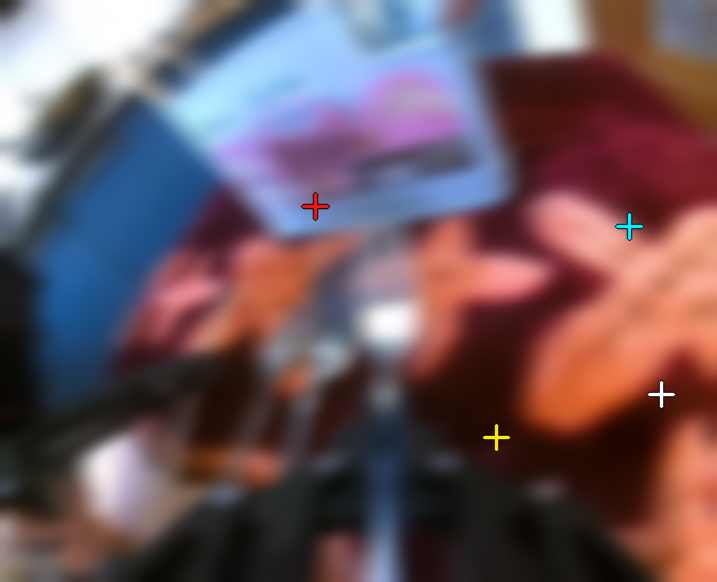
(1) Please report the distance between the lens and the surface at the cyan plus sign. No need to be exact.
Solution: 0.13 metres
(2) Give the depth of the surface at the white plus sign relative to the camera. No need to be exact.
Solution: 0.08 metres
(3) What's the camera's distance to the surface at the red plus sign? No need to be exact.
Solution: 0.22 metres
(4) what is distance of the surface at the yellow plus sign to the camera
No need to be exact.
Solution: 0.11 metres
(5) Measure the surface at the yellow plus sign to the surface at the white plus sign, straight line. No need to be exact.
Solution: 0.07 metres
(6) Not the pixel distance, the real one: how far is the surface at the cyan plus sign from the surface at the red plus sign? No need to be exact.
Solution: 0.20 metres
